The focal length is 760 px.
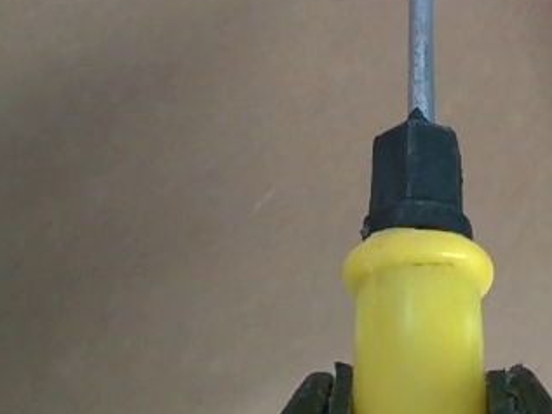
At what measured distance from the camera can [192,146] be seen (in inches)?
6.65

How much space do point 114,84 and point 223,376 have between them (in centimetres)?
6.6

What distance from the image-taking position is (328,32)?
17.9cm

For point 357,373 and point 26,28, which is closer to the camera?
point 357,373

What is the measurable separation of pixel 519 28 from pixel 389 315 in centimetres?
13.4

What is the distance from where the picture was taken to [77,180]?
0.164 metres

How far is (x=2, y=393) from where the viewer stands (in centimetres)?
15.6

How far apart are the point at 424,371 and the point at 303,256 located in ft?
0.291

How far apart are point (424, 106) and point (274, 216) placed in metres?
0.067

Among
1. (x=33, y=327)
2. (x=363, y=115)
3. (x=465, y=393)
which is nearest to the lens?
(x=465, y=393)

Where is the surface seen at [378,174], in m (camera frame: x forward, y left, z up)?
(0.104, -0.014, 0.004)

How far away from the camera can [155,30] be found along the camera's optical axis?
0.171 m

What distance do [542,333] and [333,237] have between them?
0.194 ft

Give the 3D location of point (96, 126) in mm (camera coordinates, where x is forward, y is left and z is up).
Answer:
(166, 37, 17)

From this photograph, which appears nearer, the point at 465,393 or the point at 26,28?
the point at 465,393

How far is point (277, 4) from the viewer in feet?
0.583

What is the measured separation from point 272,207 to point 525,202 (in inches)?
2.59

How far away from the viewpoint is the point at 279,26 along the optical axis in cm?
17.7

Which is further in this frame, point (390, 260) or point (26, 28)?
point (26, 28)

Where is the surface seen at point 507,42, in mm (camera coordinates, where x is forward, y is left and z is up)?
(193, -62, 44)

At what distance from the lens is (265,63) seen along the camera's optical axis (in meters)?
0.175

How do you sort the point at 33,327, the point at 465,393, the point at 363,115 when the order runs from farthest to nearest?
the point at 363,115
the point at 33,327
the point at 465,393

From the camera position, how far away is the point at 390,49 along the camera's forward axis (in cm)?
18.3
